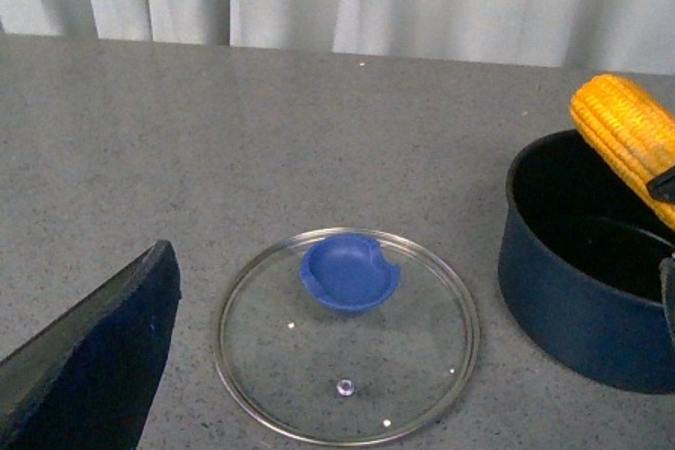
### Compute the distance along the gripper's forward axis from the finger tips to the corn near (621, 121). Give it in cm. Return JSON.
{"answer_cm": 25.0}

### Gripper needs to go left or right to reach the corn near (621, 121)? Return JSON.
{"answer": "right"}

